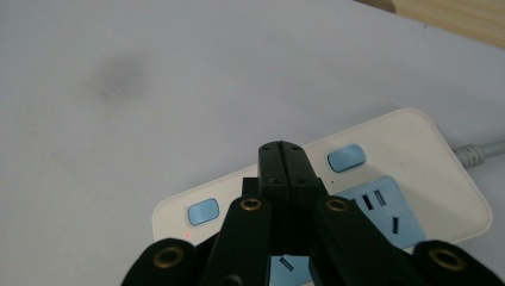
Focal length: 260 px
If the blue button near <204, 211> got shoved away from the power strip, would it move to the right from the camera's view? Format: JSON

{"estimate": "no"}

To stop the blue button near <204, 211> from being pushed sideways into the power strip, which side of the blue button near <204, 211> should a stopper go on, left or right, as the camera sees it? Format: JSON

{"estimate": "right"}

